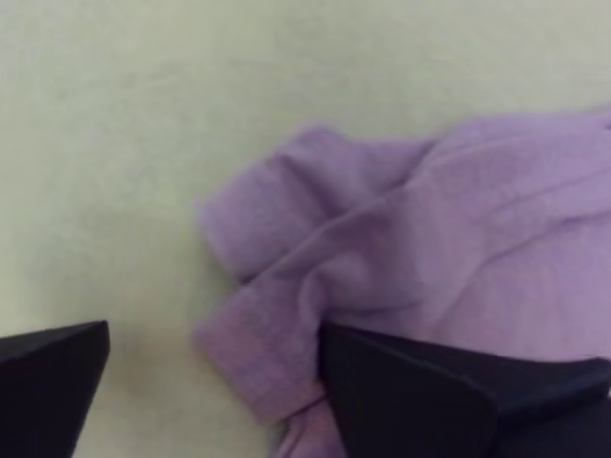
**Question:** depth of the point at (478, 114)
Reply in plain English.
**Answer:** It's about 0.159 meters away.

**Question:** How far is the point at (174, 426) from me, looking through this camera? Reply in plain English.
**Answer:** That's 0.108 meters.

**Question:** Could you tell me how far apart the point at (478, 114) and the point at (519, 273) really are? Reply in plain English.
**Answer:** About 0.068 meters, straight-line.

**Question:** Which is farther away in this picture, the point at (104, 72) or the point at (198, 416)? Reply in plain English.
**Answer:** The point at (104, 72).

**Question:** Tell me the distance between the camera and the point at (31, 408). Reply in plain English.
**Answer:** 0.057 meters, roughly.

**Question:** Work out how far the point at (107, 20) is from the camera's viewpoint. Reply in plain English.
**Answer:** Roughly 0.152 meters from the viewpoint.

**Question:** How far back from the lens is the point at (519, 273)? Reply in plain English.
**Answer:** Around 0.139 meters.

